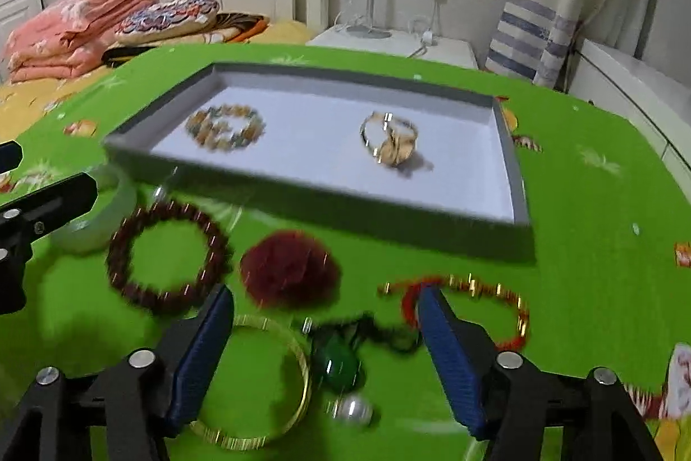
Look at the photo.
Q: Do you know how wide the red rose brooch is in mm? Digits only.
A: 51
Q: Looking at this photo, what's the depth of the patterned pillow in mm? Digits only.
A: 904
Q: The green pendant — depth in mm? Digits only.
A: 137
